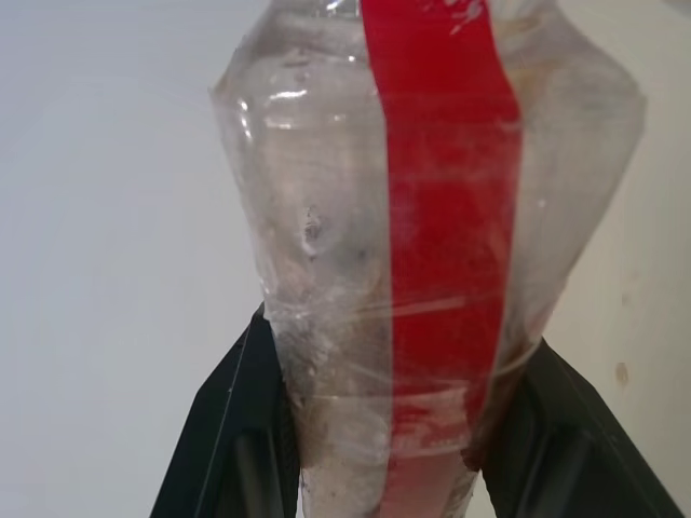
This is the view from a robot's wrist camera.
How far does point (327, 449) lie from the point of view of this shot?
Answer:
It's about 70 mm away.
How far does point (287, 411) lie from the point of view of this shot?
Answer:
It's about 67 mm away.
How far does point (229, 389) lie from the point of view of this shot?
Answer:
It's about 63 mm away.
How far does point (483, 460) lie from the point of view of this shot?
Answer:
It's about 72 mm away.
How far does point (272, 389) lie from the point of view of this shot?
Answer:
It's about 62 mm away.
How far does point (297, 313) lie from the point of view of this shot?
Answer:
It's about 64 mm away.
